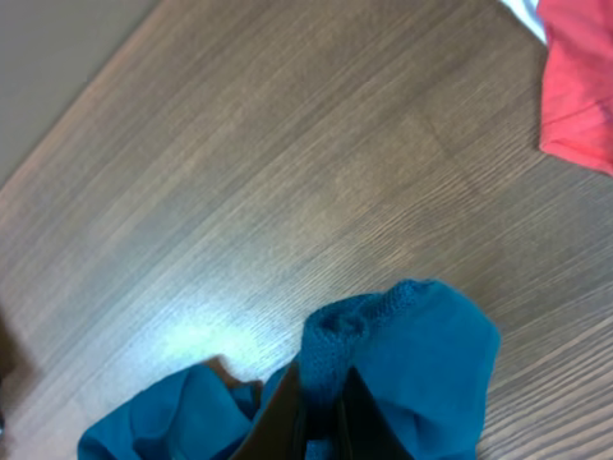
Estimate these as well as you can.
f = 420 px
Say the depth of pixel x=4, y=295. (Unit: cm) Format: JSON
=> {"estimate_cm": 53.9}
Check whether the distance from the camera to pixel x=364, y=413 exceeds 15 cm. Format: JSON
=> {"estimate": false}
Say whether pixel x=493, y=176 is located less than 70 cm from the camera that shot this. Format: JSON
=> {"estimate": true}
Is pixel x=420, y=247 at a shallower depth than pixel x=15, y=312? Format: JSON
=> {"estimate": true}
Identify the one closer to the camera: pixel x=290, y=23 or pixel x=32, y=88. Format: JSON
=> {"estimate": "pixel x=290, y=23"}
